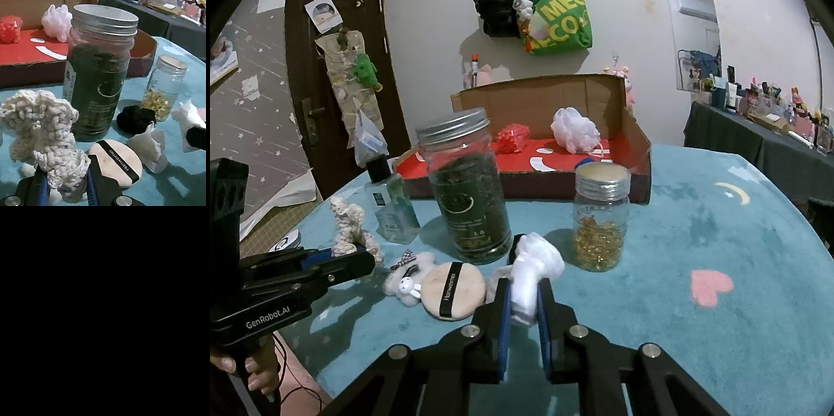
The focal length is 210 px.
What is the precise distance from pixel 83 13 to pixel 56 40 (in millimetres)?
310

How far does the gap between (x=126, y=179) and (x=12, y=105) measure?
123 millimetres

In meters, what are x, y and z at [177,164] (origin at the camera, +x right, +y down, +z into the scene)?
(0.085, 0.067, 0.215)

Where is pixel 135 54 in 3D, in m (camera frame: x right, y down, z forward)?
(0.064, -0.093, 0.385)

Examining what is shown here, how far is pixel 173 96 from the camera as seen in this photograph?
258 millimetres

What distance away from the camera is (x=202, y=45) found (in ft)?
3.569

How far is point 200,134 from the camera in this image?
172mm

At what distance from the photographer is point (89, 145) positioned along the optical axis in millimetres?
212

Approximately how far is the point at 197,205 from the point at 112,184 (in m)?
0.137

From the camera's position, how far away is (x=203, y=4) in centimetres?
159.0

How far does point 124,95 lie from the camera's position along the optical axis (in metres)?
0.308

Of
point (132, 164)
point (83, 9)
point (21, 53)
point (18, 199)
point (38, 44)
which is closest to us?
point (18, 199)

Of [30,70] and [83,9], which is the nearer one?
[83,9]

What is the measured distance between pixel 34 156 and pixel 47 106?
0.025 meters

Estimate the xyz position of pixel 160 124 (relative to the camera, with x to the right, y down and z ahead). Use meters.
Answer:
(0.078, 0.028, 0.269)

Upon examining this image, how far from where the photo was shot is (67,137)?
0.096m

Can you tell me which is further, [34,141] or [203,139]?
[203,139]

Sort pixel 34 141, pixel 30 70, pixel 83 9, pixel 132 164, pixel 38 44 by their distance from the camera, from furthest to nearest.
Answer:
pixel 38 44
pixel 30 70
pixel 132 164
pixel 83 9
pixel 34 141

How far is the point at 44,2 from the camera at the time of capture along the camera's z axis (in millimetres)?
441

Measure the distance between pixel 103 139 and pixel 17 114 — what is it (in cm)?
14.5

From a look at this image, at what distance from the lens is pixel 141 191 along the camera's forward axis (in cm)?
17.6

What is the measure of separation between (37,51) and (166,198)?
321 mm

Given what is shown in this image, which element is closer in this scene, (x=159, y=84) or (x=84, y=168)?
(x=84, y=168)
